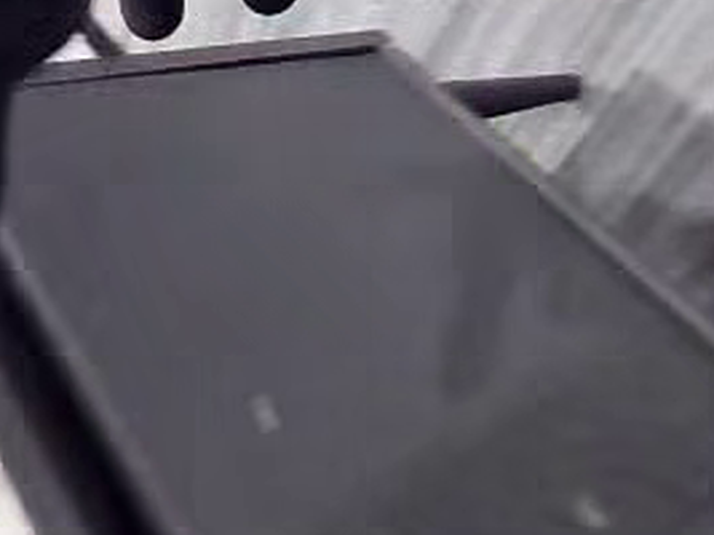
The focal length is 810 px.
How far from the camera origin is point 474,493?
13.97 inches

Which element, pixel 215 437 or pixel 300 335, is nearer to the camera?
pixel 215 437

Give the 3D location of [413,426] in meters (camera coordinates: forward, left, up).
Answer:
(0.365, -0.021, -0.066)

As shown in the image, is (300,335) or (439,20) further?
(439,20)

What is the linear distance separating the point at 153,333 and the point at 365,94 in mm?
272

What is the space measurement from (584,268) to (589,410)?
0.110 m

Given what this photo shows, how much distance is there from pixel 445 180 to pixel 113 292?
24.1 cm

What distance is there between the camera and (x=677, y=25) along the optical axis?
2.346 feet

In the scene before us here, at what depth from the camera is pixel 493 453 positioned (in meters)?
0.376

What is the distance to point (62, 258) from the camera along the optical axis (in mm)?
339

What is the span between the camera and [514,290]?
464 millimetres

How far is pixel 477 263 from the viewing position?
46.5cm

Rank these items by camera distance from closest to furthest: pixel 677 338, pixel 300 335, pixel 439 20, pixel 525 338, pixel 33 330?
pixel 33 330 → pixel 300 335 → pixel 525 338 → pixel 677 338 → pixel 439 20

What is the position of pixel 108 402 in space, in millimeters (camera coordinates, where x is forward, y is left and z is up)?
(303, 93, -52)

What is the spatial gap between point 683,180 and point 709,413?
0.341 m

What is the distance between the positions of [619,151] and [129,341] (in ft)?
1.873

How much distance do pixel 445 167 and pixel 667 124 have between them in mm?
305

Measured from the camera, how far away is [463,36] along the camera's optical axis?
0.843 metres

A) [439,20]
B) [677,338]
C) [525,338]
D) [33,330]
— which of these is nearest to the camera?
[33,330]

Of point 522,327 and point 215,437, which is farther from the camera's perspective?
point 522,327

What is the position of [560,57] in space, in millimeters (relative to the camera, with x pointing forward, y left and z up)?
(786, -181, 194)

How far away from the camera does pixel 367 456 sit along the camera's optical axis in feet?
1.127

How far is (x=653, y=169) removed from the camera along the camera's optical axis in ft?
2.512
